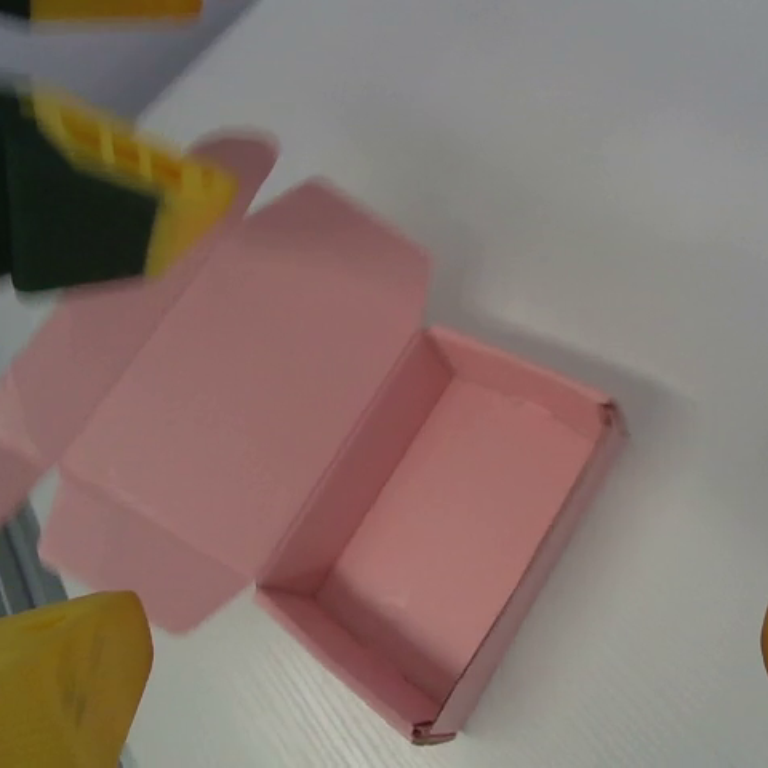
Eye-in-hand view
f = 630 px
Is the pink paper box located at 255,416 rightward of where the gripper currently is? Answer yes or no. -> No
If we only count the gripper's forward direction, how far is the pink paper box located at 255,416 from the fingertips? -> 17.9 cm
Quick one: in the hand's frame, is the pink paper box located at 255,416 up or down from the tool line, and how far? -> Down by 6.5 cm
